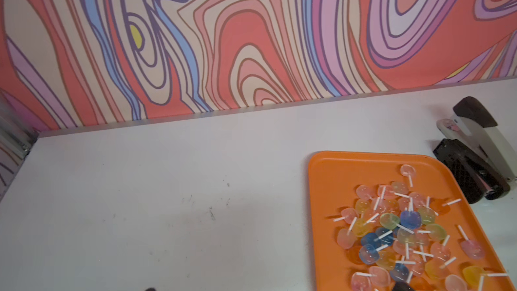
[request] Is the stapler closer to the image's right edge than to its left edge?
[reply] yes
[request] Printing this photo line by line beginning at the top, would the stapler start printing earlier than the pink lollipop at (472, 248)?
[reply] yes
